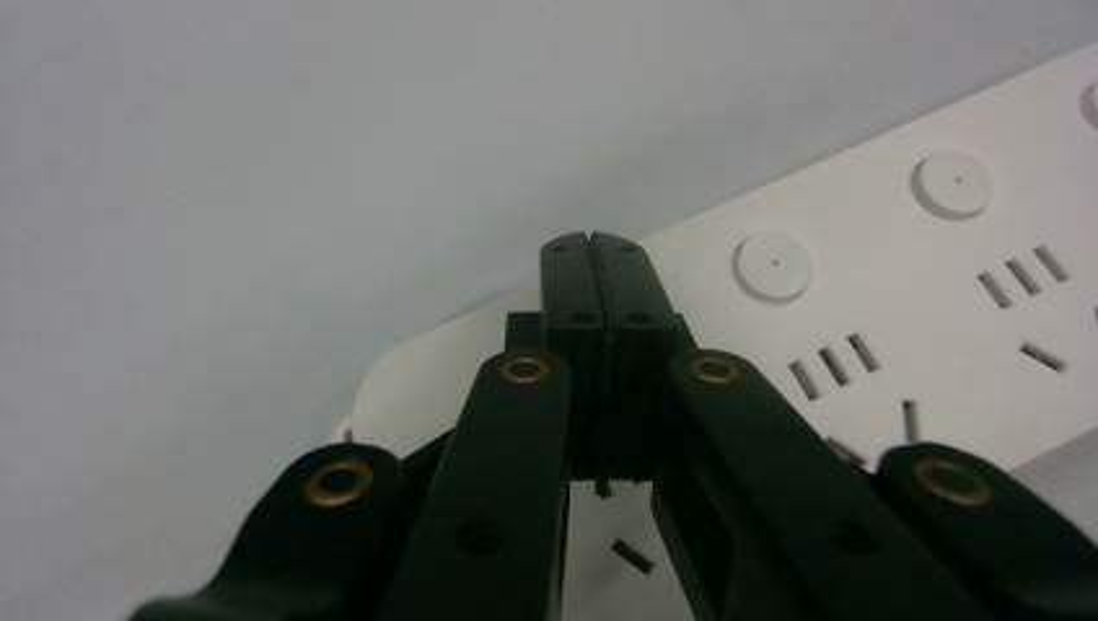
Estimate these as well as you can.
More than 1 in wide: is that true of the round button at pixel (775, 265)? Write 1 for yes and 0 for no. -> 0
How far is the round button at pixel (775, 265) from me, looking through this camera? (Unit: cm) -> About 11.1 cm.
